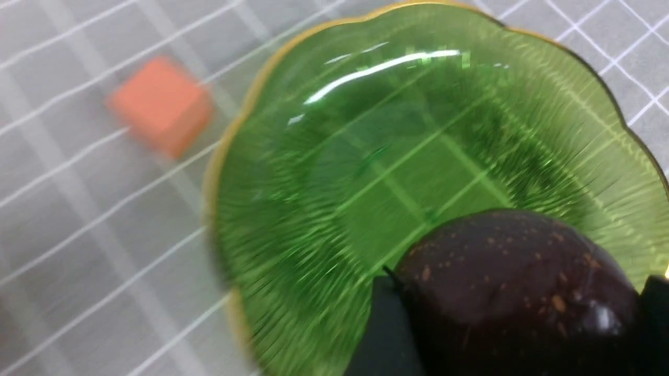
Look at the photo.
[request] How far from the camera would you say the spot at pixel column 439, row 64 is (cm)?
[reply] 30.1
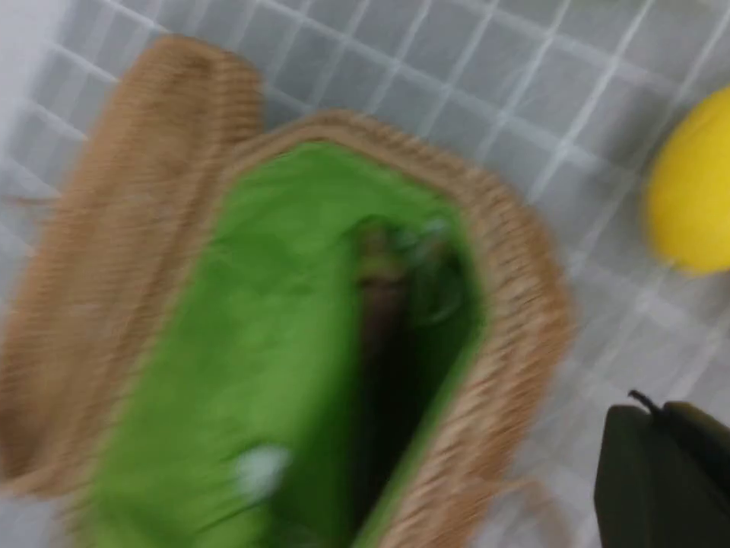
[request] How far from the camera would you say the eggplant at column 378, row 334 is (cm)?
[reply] 38.2
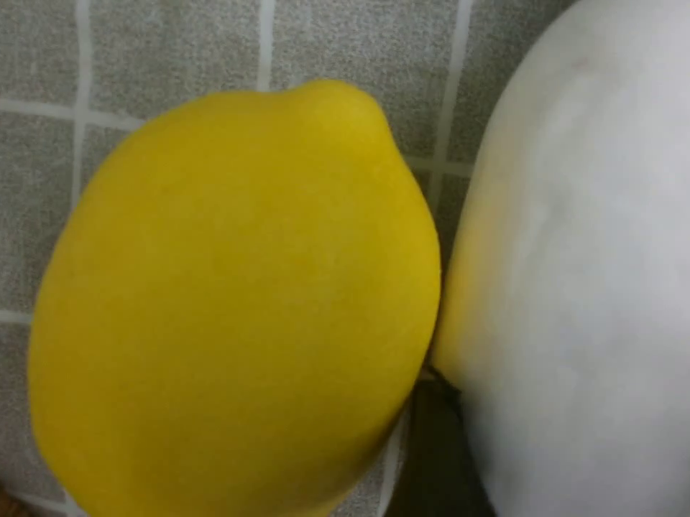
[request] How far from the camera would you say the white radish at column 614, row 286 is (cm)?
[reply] 9.6
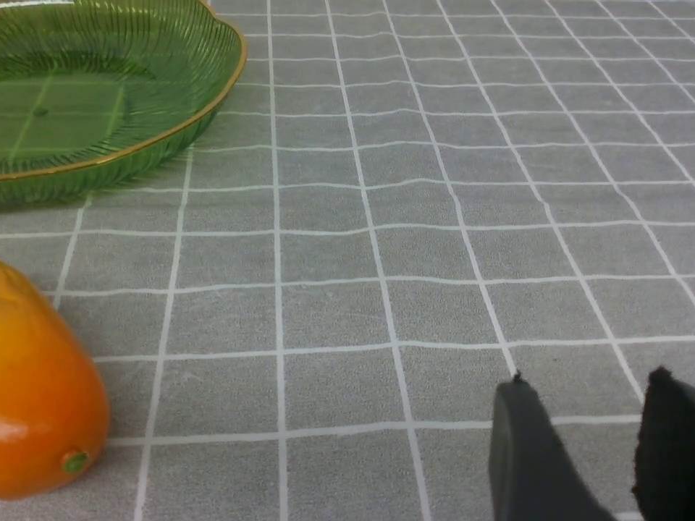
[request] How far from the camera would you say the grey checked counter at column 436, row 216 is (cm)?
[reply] 35.5
